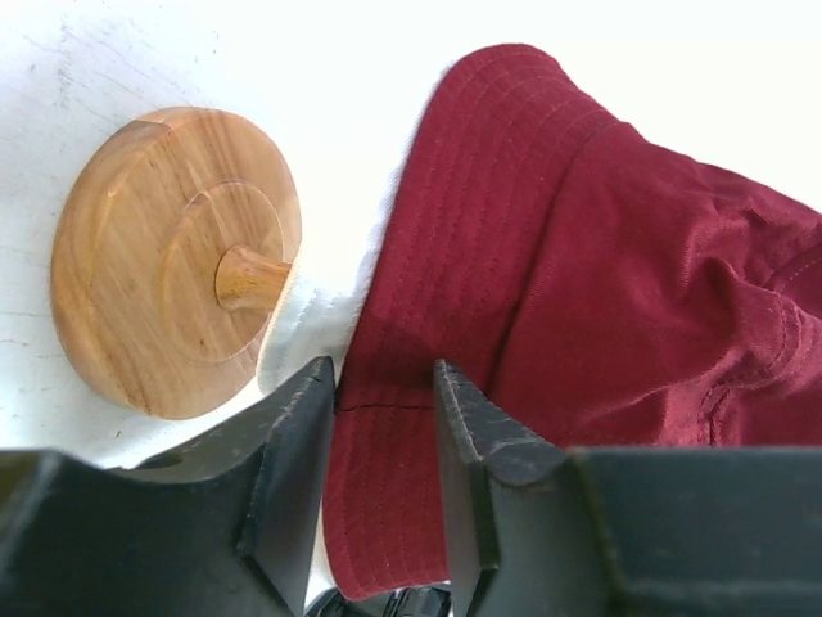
camera frame is x right, y down, z forward. where is the red hat, in cm? Answer: (6.1, -0.6, 13.8)
